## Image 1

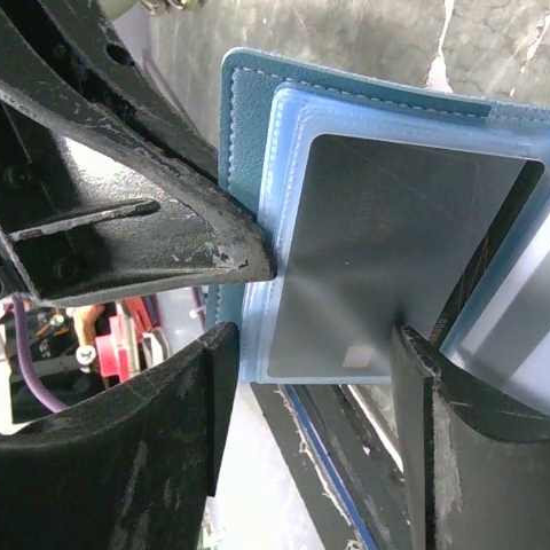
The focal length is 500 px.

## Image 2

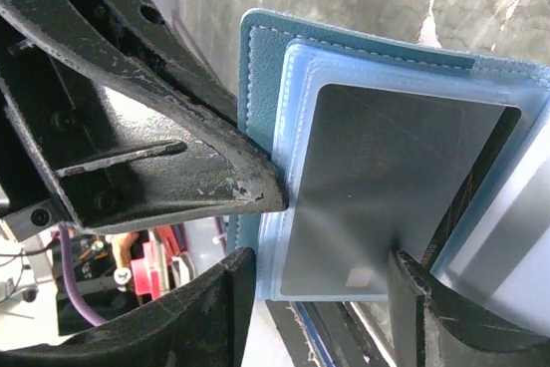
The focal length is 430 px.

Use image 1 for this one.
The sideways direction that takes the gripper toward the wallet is right.
